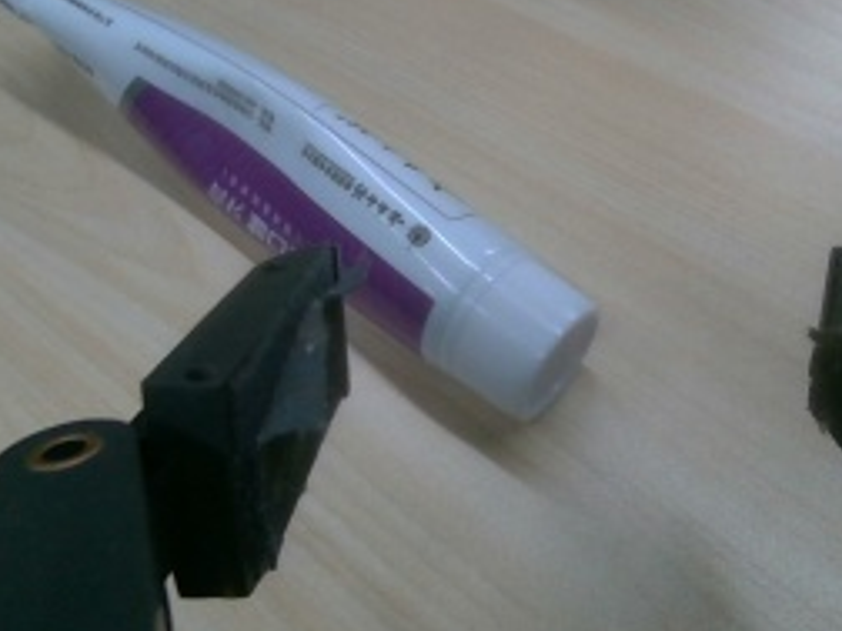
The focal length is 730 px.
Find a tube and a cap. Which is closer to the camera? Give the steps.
Tube: pixel (292, 165), depth: about 15.7 cm
Cap: pixel (512, 348), depth: about 13.1 cm
Depths: 13.1 < 15.7
Closer: cap
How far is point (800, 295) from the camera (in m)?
0.168
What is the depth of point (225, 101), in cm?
16.7
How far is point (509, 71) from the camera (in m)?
0.216
